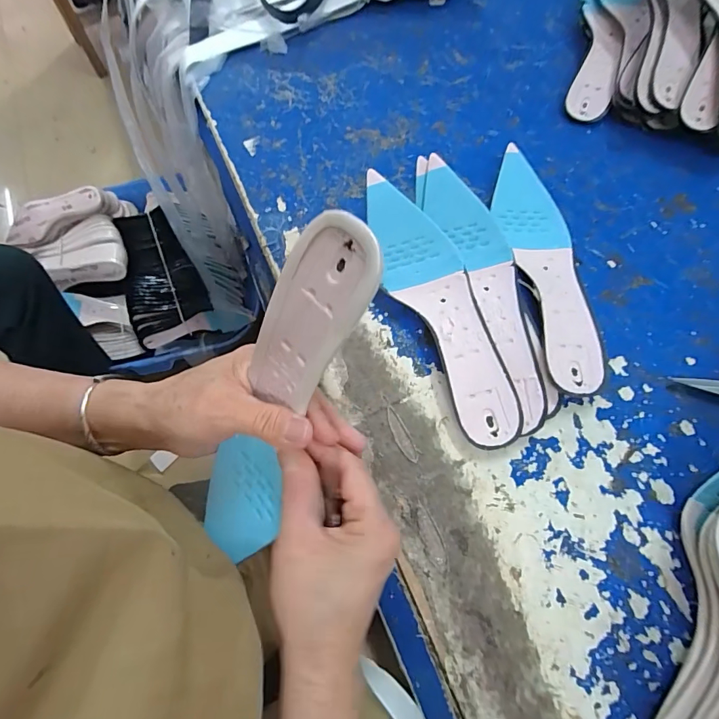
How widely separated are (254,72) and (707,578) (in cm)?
68.1

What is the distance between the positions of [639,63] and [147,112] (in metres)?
0.72

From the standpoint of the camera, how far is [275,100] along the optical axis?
512mm

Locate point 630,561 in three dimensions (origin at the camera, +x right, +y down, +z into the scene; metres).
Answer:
(0.195, 0.145, 0.300)

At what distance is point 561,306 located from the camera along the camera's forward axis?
0.36 metres

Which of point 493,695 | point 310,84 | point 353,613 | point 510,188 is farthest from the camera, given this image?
point 310,84

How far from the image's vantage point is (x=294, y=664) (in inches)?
8.21

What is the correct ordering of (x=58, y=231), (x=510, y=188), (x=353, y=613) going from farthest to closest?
1. (x=58, y=231)
2. (x=510, y=188)
3. (x=353, y=613)

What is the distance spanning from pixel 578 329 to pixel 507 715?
28.1 centimetres

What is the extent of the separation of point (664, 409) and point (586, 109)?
35.1 centimetres

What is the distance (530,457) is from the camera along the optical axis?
0.33 meters

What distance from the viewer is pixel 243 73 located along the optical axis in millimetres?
529

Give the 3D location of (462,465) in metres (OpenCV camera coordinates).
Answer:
(0.082, 0.084, 0.331)

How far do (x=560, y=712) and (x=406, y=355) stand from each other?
267mm

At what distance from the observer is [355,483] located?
233 millimetres

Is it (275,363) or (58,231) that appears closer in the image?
(275,363)

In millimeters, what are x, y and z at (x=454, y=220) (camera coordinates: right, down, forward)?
(87, -128, 384)

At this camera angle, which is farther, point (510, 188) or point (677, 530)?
point (510, 188)

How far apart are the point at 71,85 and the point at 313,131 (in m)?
1.67

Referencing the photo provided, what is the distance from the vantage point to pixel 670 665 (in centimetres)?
27.4

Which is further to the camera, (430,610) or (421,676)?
(421,676)

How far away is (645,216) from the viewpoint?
419 mm

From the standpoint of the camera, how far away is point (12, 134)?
149.4 cm
